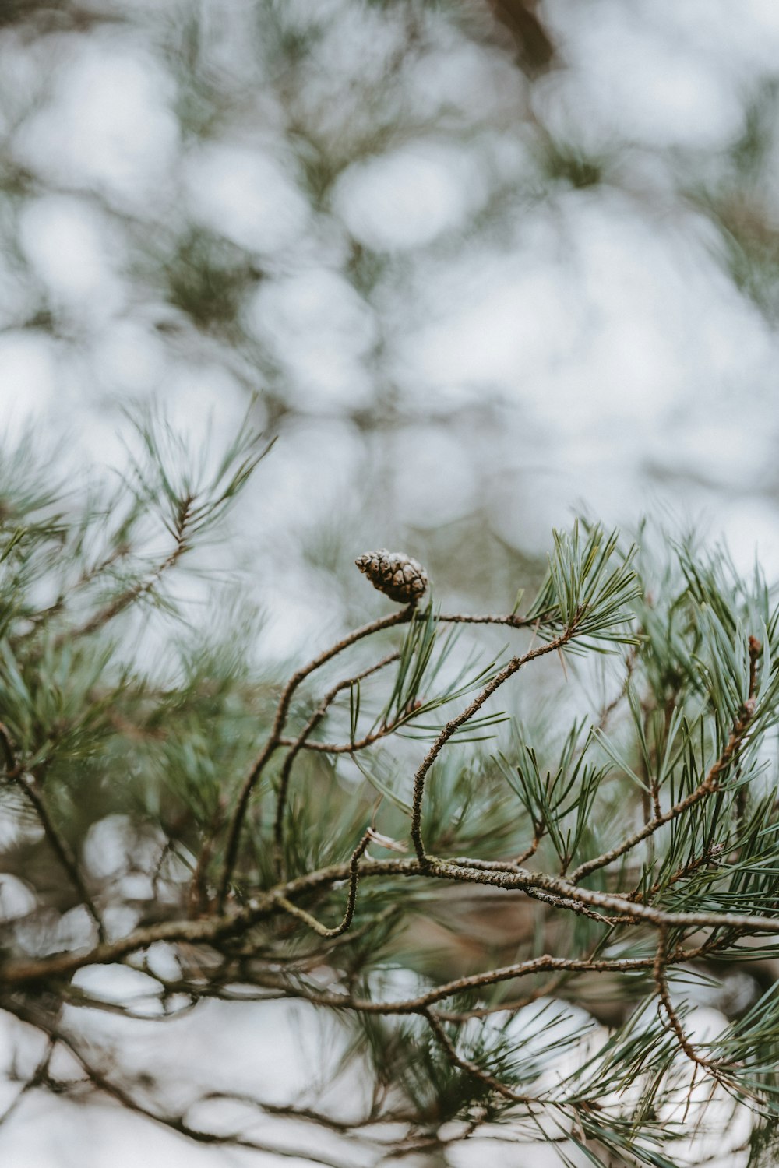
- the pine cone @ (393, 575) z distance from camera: 54.6 cm
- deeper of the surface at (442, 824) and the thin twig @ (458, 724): The surface at (442, 824)
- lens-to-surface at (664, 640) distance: 68.6 cm
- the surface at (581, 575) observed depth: 55.1 cm
